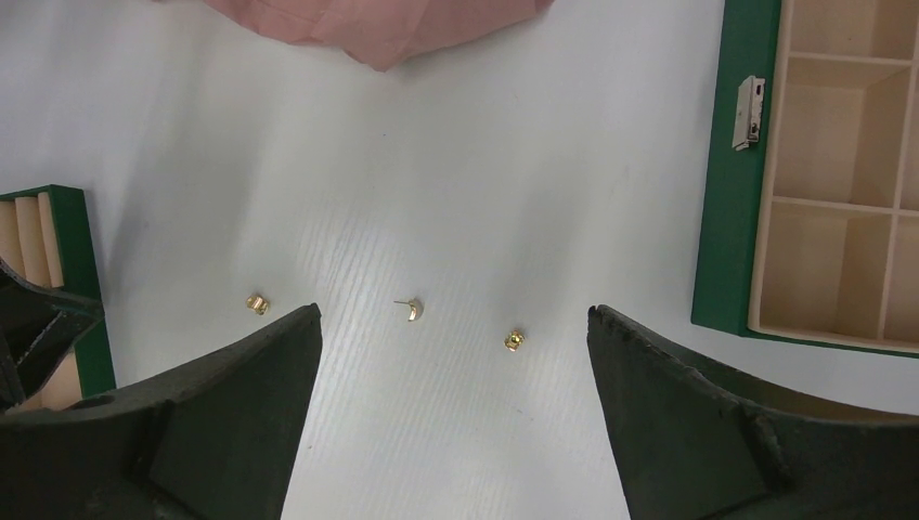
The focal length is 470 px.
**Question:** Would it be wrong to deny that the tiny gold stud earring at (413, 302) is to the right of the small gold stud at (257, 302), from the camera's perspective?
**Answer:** Yes

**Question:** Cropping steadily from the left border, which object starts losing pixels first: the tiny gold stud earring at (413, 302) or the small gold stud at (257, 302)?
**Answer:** The small gold stud

